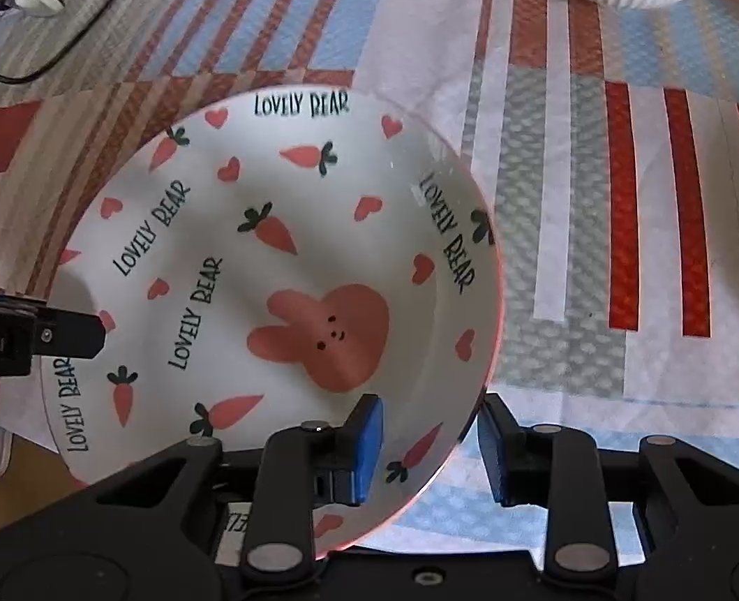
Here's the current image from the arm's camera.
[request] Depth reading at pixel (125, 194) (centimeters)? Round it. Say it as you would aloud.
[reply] twenty-three centimetres
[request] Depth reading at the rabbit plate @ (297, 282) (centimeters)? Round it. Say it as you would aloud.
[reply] twenty-one centimetres
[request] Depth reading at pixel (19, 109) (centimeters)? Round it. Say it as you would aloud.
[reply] thirty-five centimetres
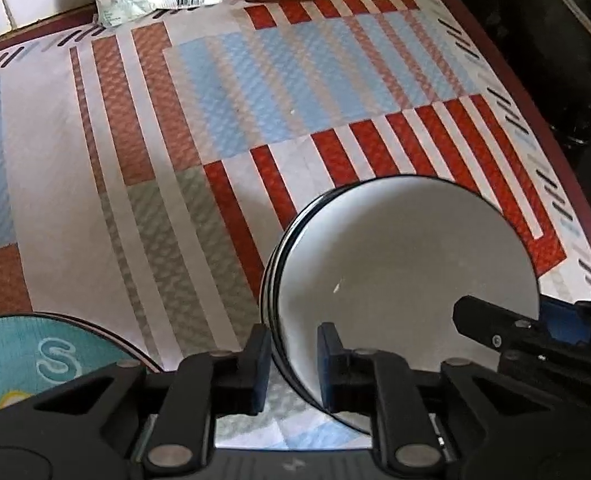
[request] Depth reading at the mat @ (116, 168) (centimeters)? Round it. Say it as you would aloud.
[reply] twenty-seven centimetres
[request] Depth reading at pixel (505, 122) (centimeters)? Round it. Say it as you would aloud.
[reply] thirty-five centimetres
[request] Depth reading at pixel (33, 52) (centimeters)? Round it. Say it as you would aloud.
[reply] twenty-eight centimetres
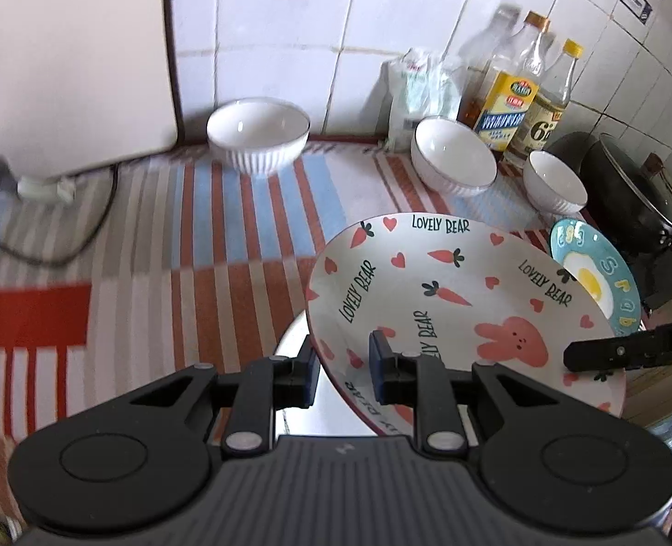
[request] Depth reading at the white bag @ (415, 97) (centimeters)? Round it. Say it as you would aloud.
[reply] forty-one centimetres
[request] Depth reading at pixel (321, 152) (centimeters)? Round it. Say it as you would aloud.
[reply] forty-four centimetres
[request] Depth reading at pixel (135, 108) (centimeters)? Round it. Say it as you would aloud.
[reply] thirty-one centimetres
